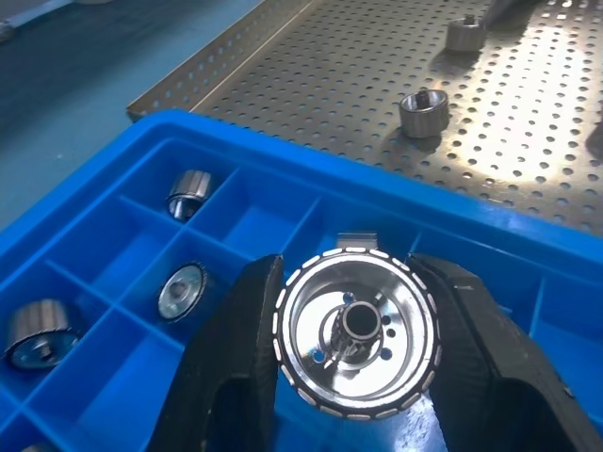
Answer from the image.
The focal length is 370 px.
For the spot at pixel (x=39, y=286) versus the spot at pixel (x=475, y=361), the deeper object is the spot at pixel (x=39, y=286).
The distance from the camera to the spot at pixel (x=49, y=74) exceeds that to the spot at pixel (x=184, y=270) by 22 cm.
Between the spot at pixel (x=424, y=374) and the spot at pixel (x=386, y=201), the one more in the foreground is the spot at pixel (x=424, y=374).
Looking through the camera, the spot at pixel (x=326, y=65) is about 36 cm away.
